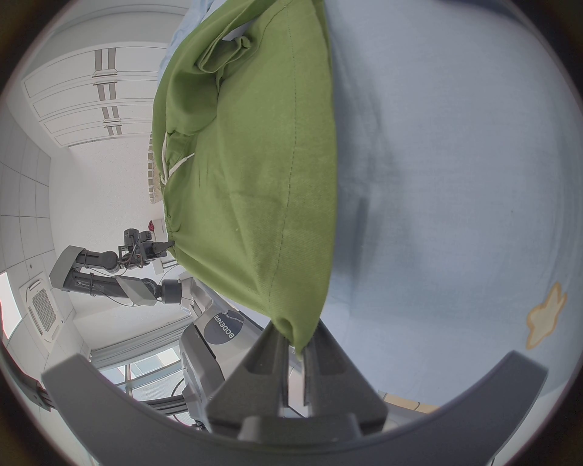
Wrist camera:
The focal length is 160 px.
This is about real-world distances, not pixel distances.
| Euclidean distance the spot at (402,319) to the spot at (169,167) | 392 millimetres. |
| the spot at (362,118) distance to camera | 64 millimetres. |
| true distance the spot at (362,118) to the spot at (192,348) | 353 millimetres. |
| the spot at (169,167) observed depth | 248 millimetres. |
| nearest to cam (the spot at (376,367)|the spot at (414,240)) | The spot at (414,240). |
